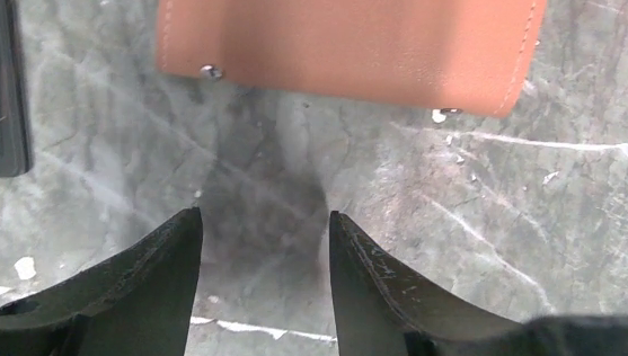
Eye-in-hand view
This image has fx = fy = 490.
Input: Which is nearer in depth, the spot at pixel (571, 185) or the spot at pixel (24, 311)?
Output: the spot at pixel (24, 311)
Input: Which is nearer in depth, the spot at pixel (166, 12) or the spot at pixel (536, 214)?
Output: the spot at pixel (166, 12)
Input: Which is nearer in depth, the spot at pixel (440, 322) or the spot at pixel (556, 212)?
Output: the spot at pixel (440, 322)
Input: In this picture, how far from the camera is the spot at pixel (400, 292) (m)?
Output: 0.087 m
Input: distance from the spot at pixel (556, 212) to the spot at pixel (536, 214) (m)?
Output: 0.007 m
